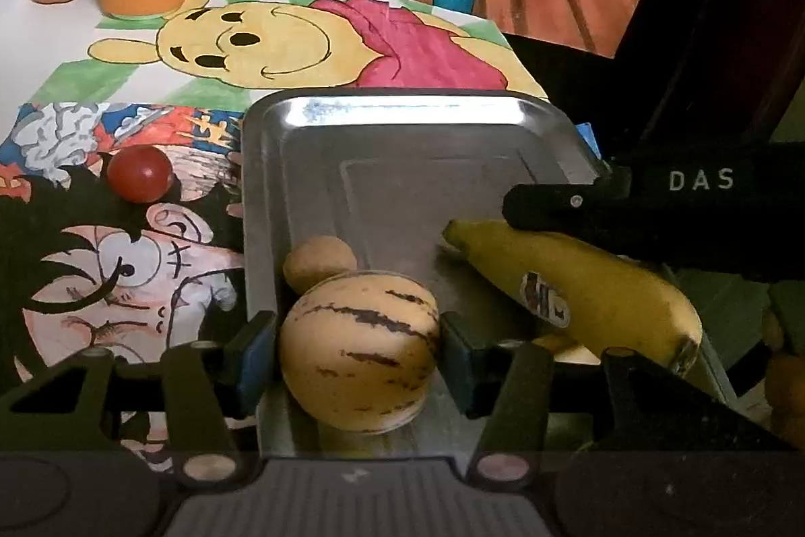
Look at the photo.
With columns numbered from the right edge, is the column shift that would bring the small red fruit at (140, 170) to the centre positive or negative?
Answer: negative
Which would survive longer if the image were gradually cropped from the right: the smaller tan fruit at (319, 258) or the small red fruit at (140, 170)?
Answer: the small red fruit
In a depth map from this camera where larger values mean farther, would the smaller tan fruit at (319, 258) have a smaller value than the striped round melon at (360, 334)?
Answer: no
